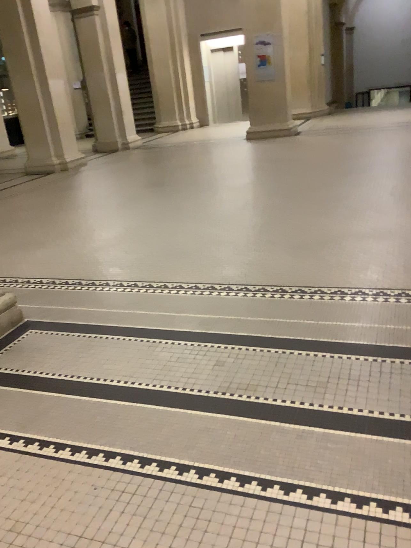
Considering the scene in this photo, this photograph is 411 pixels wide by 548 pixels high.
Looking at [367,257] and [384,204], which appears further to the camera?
[384,204]

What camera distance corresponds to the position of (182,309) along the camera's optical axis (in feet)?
10.9

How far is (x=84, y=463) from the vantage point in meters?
2.02

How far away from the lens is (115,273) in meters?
4.09

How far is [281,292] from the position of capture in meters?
3.39

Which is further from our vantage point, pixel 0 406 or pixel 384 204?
pixel 384 204

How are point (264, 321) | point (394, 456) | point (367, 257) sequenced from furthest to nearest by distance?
point (367, 257) → point (264, 321) → point (394, 456)

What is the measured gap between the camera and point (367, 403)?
2.17m

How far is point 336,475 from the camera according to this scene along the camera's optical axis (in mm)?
1807

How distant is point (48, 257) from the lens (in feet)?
15.1

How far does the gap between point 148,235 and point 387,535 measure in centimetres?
371

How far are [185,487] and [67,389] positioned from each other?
0.99m

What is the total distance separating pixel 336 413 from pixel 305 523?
2.03 feet

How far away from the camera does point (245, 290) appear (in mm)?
3493

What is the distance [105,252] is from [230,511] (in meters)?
3.20

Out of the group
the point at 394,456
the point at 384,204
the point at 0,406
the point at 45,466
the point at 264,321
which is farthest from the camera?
the point at 384,204

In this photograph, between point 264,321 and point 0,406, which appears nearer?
point 0,406

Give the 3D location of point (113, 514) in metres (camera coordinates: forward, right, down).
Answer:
(1.75, -0.32, 0.83)

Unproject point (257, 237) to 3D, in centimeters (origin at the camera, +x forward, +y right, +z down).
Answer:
(453, 46, -32)

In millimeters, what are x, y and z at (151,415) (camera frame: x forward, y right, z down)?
(2272, -243, 636)

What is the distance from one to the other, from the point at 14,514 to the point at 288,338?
1.60 m

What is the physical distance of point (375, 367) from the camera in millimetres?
2405

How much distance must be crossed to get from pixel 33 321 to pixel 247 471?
205cm
